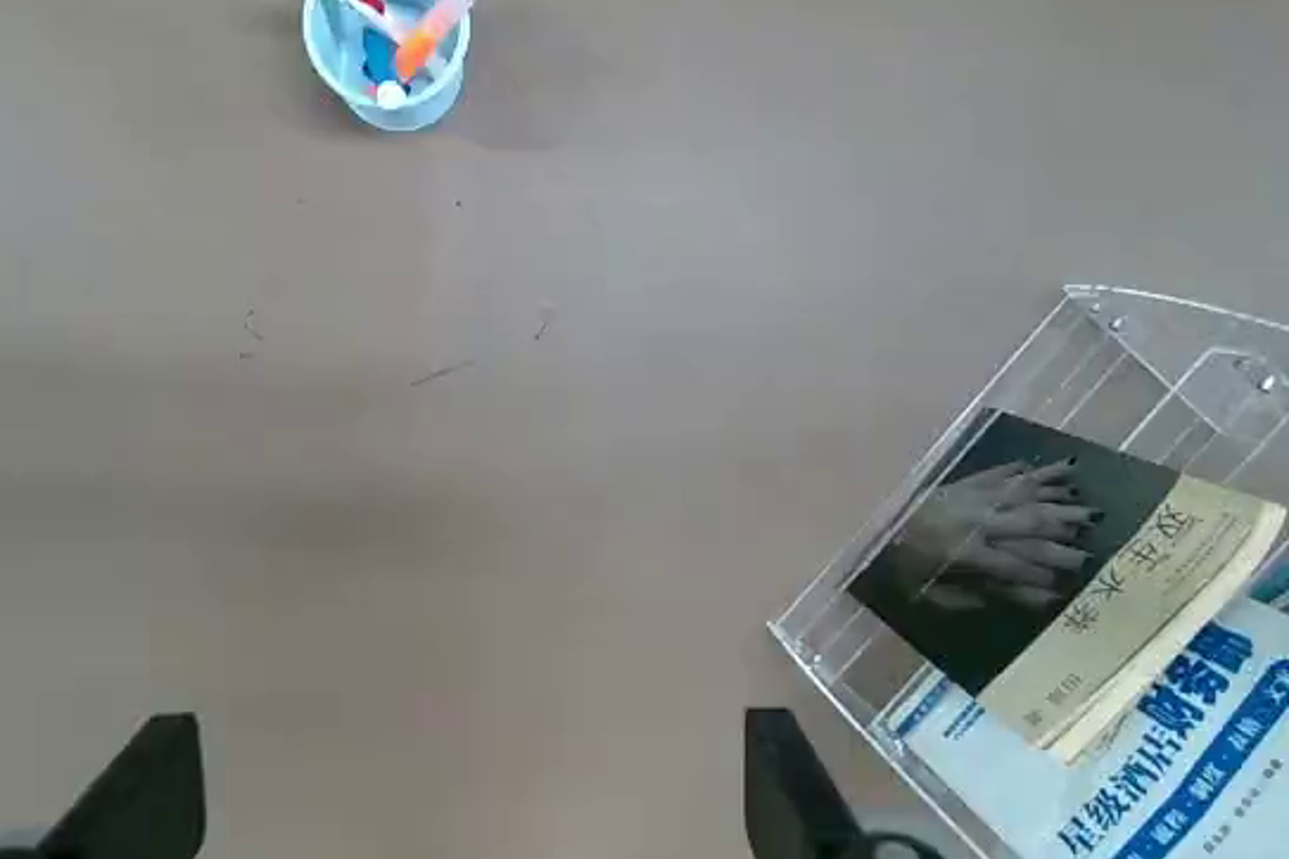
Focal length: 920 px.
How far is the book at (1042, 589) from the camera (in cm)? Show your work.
Actual span: about 16.1 cm
Edge pixels: (967, 690), (1140, 461)
Span in the image = sqrt((1140 - 967)^2 + (690 - 461)^2) = 287 px
Distance from the camera = focal length * actual span / span in the image = 920 * 16.1 / 287 = 51.6 cm
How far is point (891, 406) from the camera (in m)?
0.629
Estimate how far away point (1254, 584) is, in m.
0.485
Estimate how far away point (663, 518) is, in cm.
63.3
